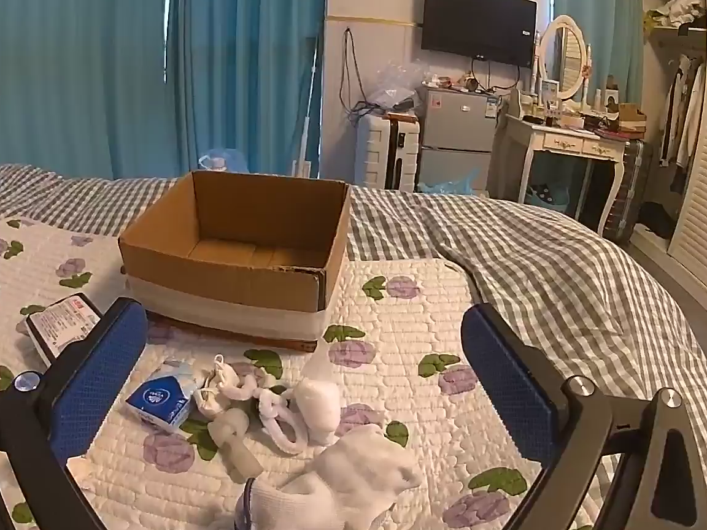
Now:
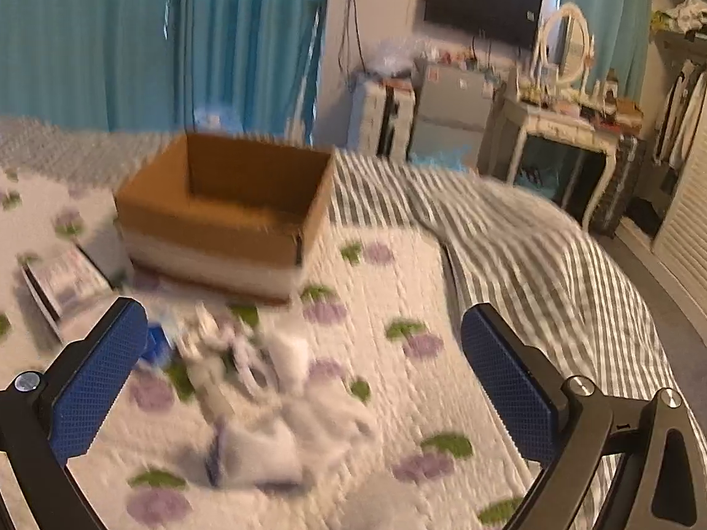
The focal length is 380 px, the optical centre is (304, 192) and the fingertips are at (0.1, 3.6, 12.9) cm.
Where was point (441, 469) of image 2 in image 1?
[496, 509]
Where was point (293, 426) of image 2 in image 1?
[329, 479]
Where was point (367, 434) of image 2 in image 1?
[412, 481]
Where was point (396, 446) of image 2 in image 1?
[442, 489]
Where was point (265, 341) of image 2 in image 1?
[291, 390]
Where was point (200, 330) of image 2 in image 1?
[219, 381]
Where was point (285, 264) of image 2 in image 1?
[307, 305]
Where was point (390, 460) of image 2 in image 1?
[437, 505]
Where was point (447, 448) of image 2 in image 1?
[499, 486]
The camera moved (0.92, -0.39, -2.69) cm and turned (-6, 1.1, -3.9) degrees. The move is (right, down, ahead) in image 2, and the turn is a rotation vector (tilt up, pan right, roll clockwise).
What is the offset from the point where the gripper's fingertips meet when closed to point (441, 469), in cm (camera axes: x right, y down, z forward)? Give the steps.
Match in image 1: (496, 509)
Lens distortion: too large to triangulate
Depth by eye ≈ 23.7 cm
Right of the camera ≈ 11.4 cm
Down from the camera ≈ 23.0 cm
Offset = (right, down, depth) - fingertips = (11.4, 23.0, 23.7) - (0.1, 3.6, 12.9) = (11.3, 19.4, 10.8) cm
Between the fingers? no
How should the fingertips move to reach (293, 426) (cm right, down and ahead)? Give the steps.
Match in image 1: (329, 479)
Lens distortion: too large to triangulate
Depth by eye ≈ 24.5 cm
Right of the camera ≈ -0.8 cm
Down from the camera ≈ 17.6 cm
Offset = (right, down, depth) - fingertips = (-0.8, 17.6, 24.5) - (0.1, 3.6, 12.9) = (-0.9, 14.0, 11.6) cm
Between the fingers? no
